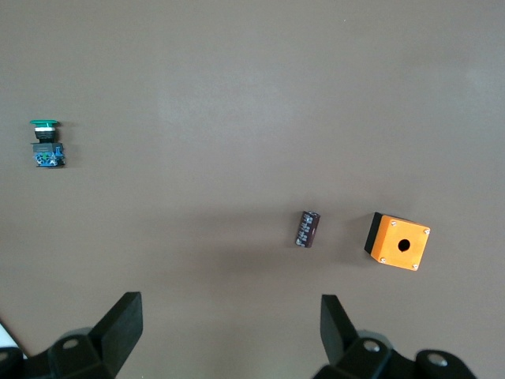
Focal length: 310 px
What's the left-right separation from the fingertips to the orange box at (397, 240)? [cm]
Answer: Right by 25.6 cm
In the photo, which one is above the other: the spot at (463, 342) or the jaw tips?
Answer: The jaw tips
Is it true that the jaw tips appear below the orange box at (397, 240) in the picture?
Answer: Yes
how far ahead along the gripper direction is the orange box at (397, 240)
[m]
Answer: 0.344 m
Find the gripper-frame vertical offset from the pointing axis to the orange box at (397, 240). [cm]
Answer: Down by 6.5 cm
